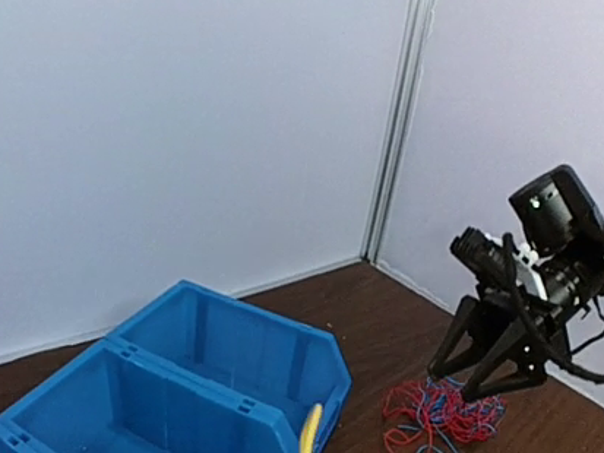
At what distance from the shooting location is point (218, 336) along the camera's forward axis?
60.2cm

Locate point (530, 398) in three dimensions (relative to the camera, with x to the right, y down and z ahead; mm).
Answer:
(337, 252, 643)

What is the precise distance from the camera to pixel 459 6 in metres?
0.788

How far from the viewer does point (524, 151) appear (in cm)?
75.1

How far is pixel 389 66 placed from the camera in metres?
0.867

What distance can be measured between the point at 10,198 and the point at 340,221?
595 millimetres

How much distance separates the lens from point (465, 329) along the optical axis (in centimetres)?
41.2

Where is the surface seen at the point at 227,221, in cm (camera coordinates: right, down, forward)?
(-11.6, -0.8, 76.1)

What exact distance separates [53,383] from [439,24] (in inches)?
32.46

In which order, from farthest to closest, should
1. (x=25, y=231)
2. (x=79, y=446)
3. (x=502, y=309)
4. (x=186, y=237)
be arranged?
(x=186, y=237) → (x=25, y=231) → (x=79, y=446) → (x=502, y=309)

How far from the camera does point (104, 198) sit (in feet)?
1.999

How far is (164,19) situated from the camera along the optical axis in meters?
0.566

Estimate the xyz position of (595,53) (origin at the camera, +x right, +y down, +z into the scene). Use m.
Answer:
(0.446, -0.264, 0.627)

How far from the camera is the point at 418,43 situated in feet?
2.811

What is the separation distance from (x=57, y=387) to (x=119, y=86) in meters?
0.361

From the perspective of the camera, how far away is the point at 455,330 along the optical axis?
413mm

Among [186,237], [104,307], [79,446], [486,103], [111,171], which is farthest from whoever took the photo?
[486,103]

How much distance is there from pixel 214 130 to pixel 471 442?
54.4cm

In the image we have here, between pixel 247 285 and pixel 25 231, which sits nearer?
pixel 25 231

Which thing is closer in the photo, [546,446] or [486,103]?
[546,446]

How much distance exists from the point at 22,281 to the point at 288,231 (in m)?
0.453

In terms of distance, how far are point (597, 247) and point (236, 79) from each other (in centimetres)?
51.1

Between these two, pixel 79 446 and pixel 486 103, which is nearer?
pixel 79 446
